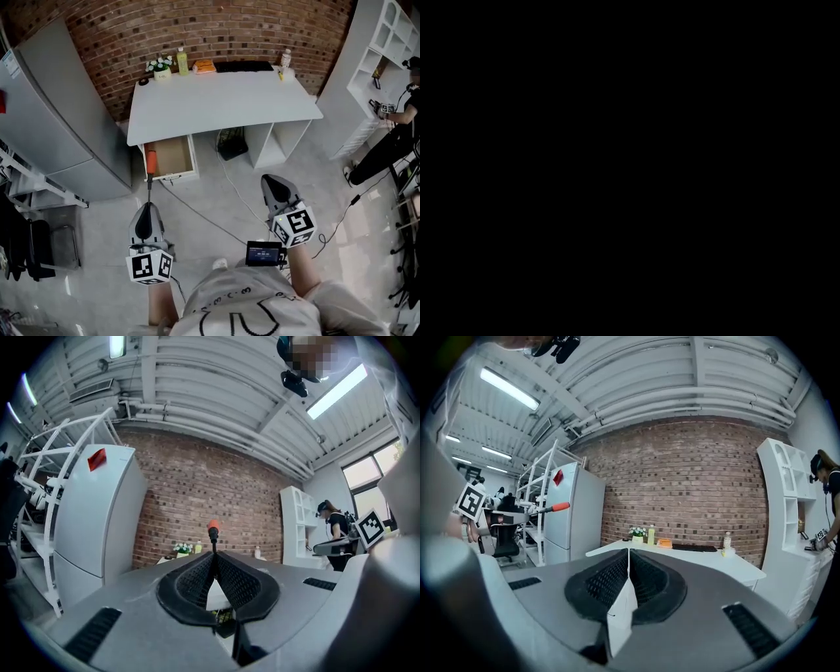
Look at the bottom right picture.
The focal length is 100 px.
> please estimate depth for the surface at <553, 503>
3.0 feet
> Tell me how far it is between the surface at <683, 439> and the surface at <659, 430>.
1.3 feet
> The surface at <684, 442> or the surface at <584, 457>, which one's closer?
The surface at <684, 442>
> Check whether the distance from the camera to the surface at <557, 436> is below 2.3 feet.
Nope
